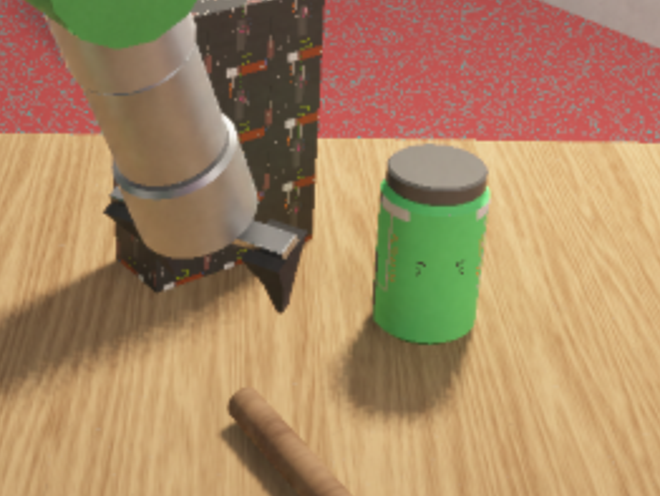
Seen from the camera, the jar at column 429, row 242 lies at a depth of 38.7 inches.
The distance between the lens and the point at column 295, row 137 is 43.1 inches.
The distance between the lens and the point at column 210, row 54 is 39.5 inches.
